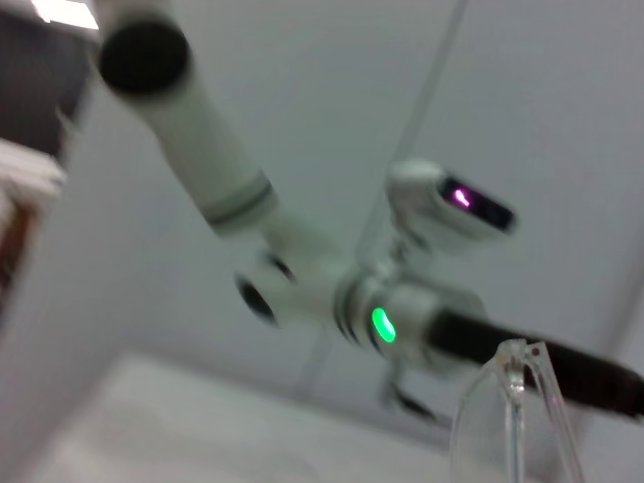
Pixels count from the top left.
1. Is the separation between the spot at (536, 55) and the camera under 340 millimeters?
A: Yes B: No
B
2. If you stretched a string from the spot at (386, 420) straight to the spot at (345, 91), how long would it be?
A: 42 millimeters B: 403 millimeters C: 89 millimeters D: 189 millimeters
B
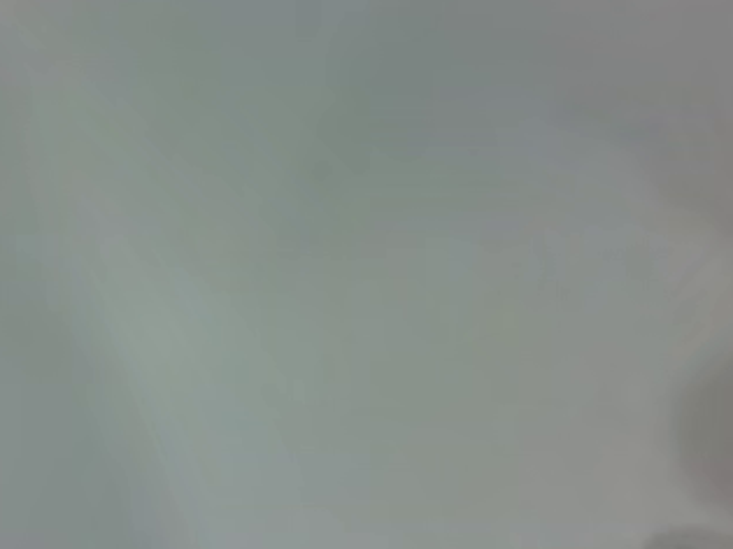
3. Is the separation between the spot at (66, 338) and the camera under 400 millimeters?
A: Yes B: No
A
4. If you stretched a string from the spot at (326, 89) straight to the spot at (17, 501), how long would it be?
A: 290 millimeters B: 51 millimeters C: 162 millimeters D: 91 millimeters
D
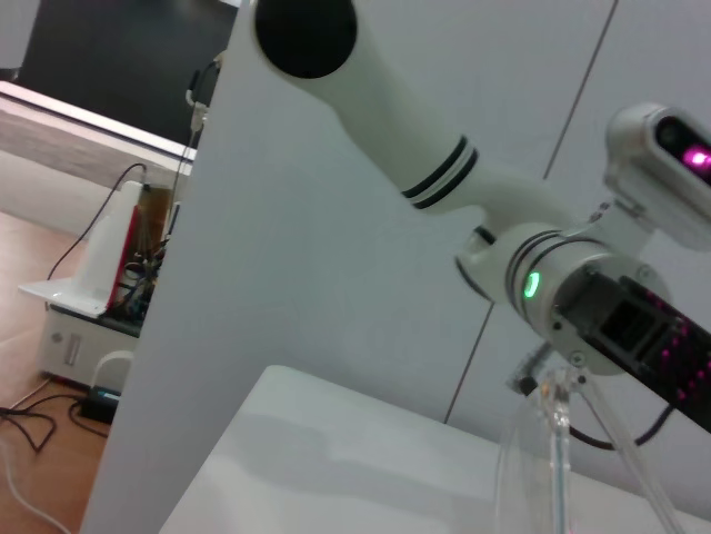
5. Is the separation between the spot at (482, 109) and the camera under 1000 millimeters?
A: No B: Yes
B
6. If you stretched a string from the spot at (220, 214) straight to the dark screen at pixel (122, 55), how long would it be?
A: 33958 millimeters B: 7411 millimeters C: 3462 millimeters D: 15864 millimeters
C
